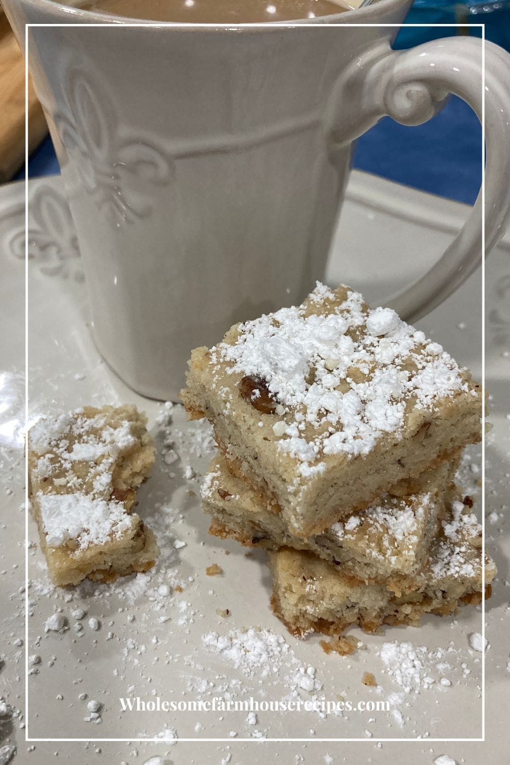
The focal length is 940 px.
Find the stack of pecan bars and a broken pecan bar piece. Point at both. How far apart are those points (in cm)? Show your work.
Stack of pecan bars: at (344, 461), depth ≈ 19.1 cm
Broken pecan bar piece: at (91, 492), depth ≈ 21.5 cm
Offset across the image ≈ 5.7 cm
Depth offset = 21.5 − 19.1 = 2.4 cm
Distance = √(offset across the image² + depth offset²) = √(5.7² + 2.4²) = 6.2 cm
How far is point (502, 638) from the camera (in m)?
0.206
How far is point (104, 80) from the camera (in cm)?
18.7
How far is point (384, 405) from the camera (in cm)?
20.1
